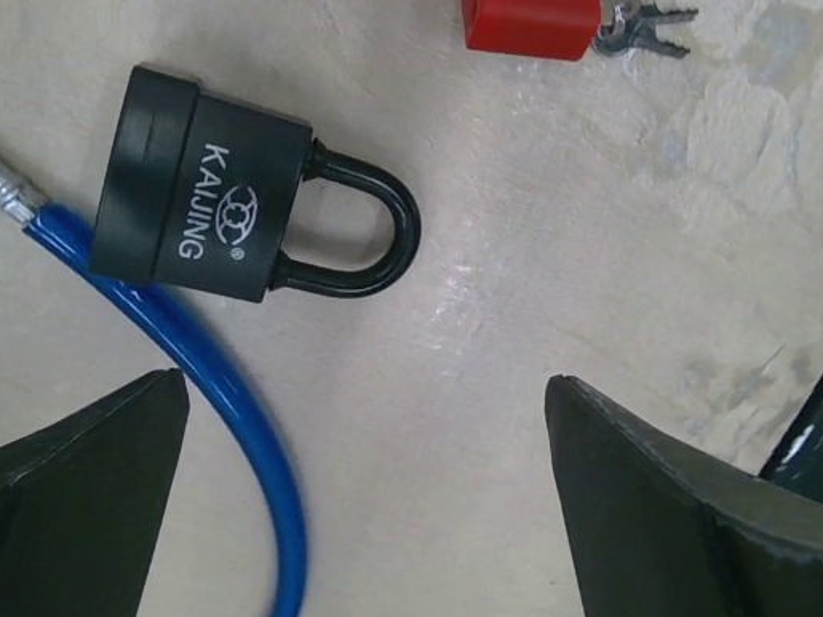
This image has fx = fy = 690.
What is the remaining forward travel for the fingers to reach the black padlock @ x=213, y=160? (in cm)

Around 5.8cm.

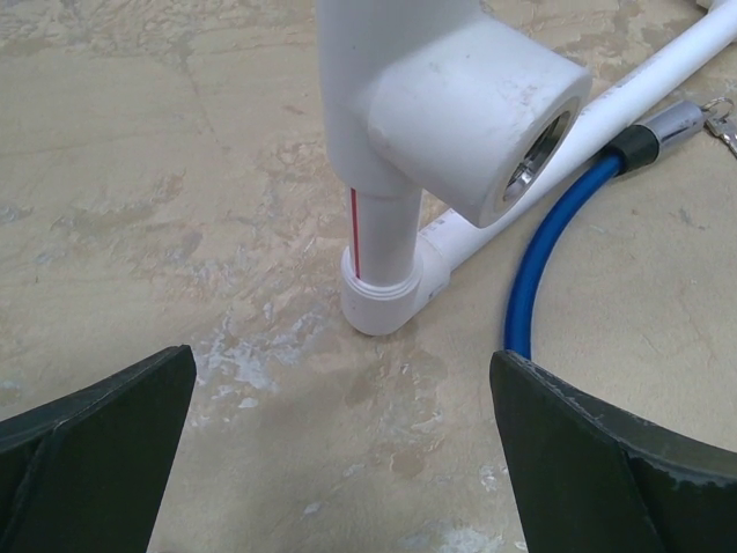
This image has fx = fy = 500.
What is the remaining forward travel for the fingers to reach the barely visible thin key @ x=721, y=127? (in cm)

Around 19.8cm.

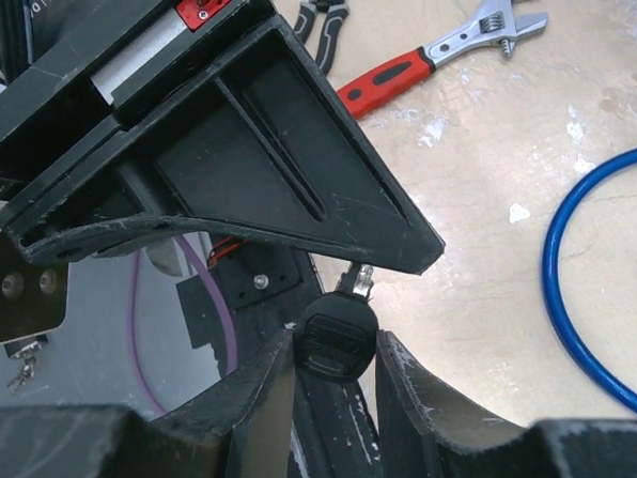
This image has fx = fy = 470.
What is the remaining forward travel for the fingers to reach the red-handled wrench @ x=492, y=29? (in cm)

Around 37.3cm.

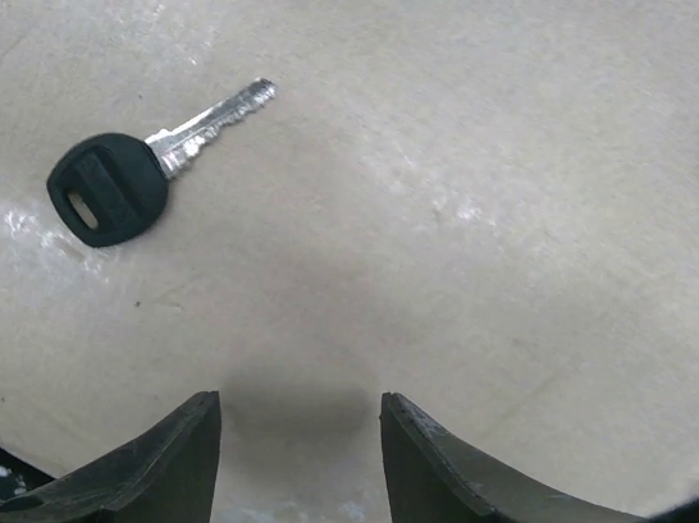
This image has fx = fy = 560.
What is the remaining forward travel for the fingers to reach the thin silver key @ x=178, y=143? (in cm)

Around 4.7cm.

